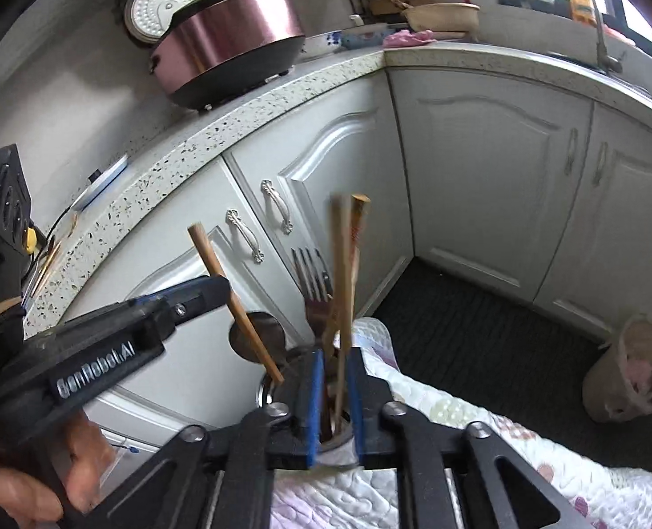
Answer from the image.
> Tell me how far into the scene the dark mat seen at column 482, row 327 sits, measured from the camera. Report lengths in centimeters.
approx. 76.2 centimeters
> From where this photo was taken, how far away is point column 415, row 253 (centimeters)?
approx. 96.0 centimeters
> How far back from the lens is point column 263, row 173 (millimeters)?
approx. 391 millimeters
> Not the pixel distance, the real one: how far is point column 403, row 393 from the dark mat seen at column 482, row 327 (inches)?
approx. 25.8 inches
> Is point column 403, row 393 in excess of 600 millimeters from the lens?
no
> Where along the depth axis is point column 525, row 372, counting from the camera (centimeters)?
approx. 61.3 centimeters
